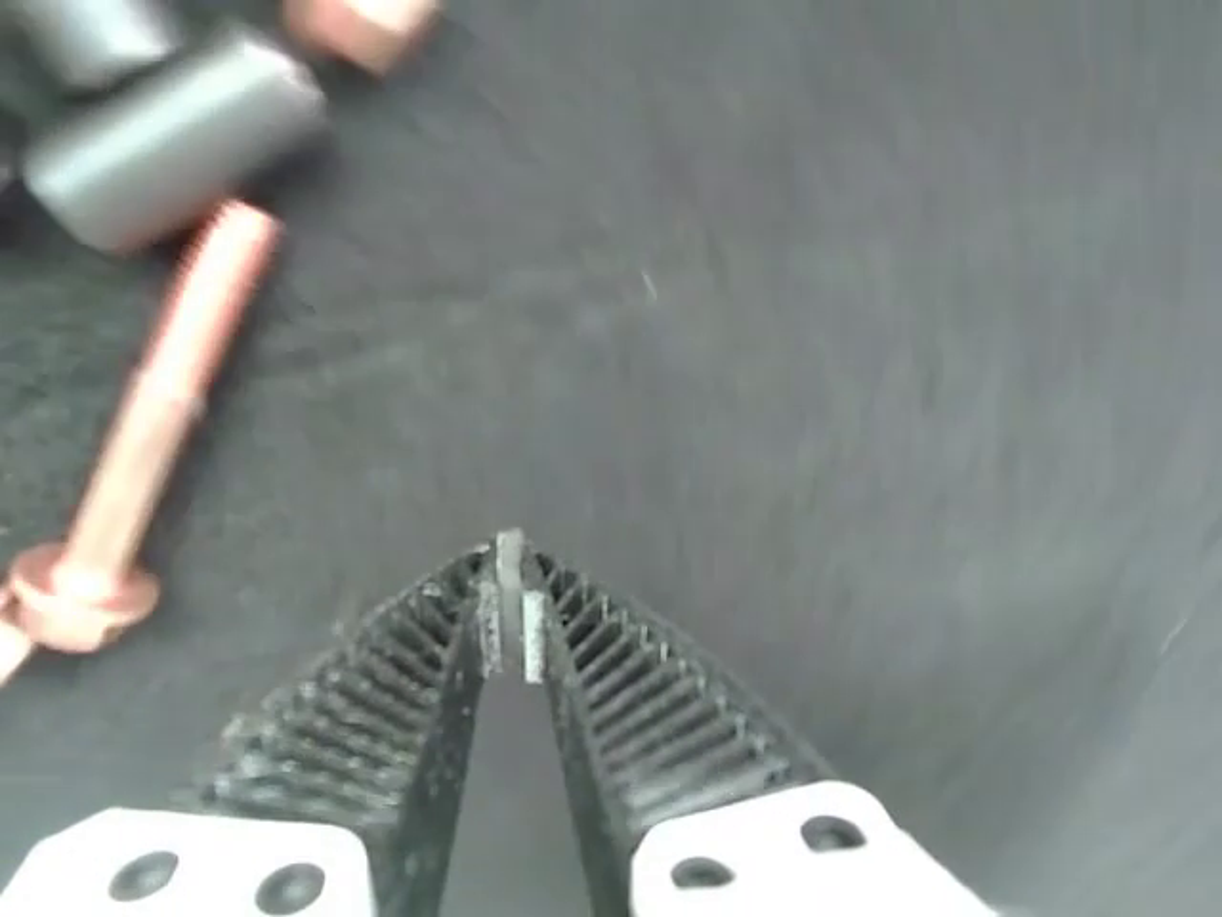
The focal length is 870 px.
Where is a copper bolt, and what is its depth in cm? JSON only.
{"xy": [83, 591], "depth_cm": 14.3}
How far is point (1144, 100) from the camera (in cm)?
13.2
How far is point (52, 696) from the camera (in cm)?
15.4
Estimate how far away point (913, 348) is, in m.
0.143
